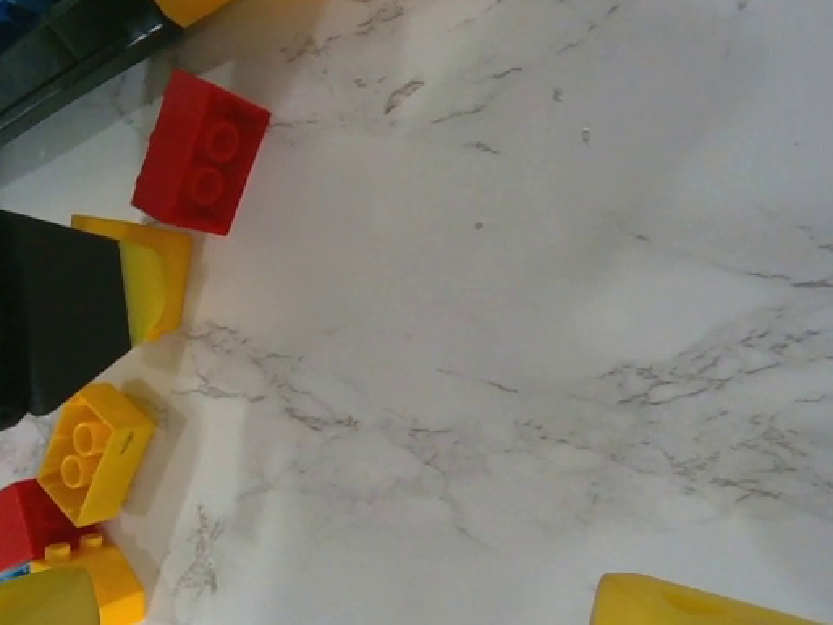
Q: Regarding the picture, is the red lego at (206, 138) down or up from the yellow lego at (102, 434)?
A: up
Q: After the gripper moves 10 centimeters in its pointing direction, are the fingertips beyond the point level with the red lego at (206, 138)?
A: No
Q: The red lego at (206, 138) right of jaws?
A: No
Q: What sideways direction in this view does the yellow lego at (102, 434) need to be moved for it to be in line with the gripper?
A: right
